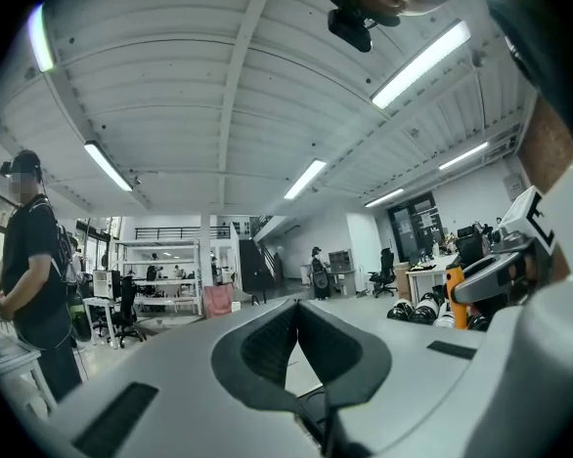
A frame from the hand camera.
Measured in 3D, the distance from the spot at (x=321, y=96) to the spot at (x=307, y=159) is 3.9 ft.
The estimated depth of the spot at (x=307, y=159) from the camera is 8.2 ft.
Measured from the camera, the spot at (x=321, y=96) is 4.4 ft away.
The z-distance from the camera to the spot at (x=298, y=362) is 4.7 ft.
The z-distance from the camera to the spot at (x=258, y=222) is 20.6 ft.
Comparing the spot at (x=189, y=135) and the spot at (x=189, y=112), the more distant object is the spot at (x=189, y=135).
